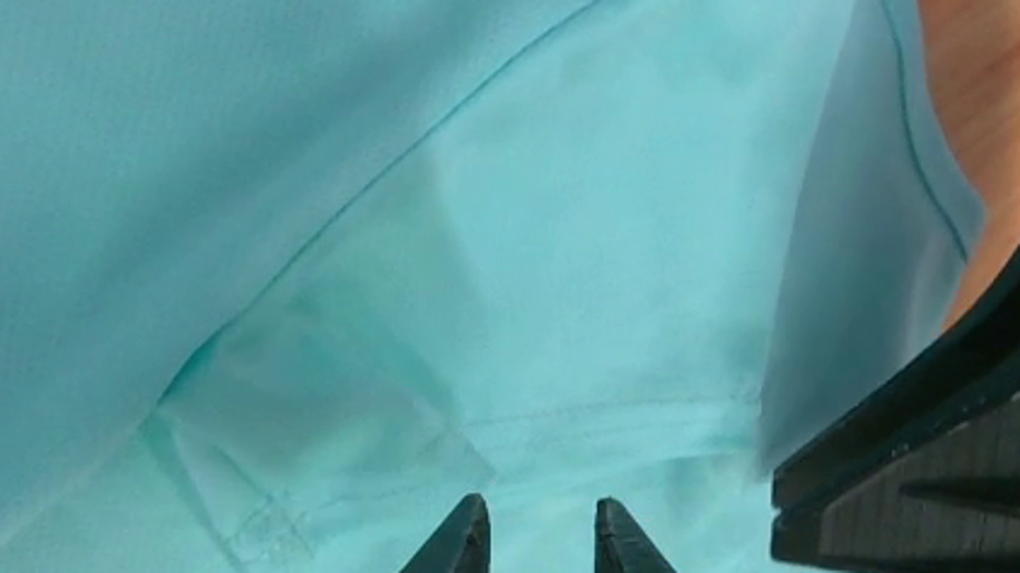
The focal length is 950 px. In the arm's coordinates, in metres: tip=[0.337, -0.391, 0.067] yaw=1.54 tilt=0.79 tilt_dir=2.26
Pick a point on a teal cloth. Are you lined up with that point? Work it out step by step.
Teal cloth: at (257, 182)
Going straight down, the gripper lands at: (390, 424)
Error right in the image ~ -0.023 m
Error up in the image ~ 0.049 m
Image right, in the arm's axes = (cos(yaw), sin(yaw)) = (cos(1.54), sin(1.54)) = (0.031, 1.000)
Image up, in the arm's axes = (-sin(yaw), cos(yaw)) = (-1.000, 0.031)
Move = error right * image right + error up * image up = -0.023 * (0.031, 1.000) + 0.049 * (-1.000, 0.031) = (-0.050, -0.021) m
Target = tip + move = (0.337, -0.391) + (-0.050, -0.021) = (0.287, -0.412) m
Distance to move = sqrt((-0.050)**2 + (-0.021)**2) = 0.054 m
Lined up (within 0.02 m)? 0.054 >= 0.02, so no
